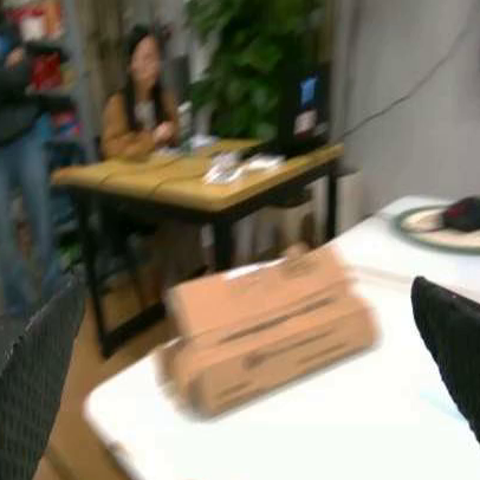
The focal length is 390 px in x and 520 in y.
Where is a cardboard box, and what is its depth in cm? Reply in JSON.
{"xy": [257, 329], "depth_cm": 40.4}
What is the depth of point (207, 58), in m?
2.809
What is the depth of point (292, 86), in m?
1.425
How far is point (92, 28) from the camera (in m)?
3.387
